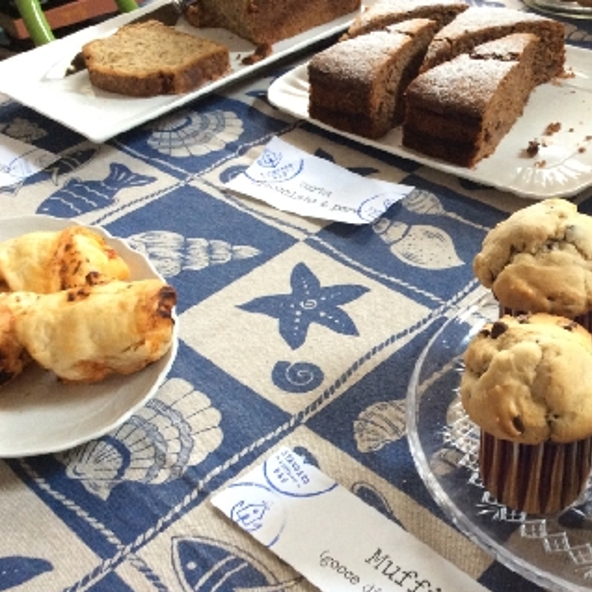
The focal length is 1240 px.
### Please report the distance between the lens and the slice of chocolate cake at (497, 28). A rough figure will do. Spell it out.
Thirty-three inches

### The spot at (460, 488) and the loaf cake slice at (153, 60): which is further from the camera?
The loaf cake slice at (153, 60)

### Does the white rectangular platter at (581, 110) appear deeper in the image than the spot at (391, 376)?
Yes

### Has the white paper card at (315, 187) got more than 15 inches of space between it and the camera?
Yes

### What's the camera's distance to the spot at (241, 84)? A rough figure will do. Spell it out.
Thirty-four inches

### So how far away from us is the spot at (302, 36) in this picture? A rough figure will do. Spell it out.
Thirty-six inches

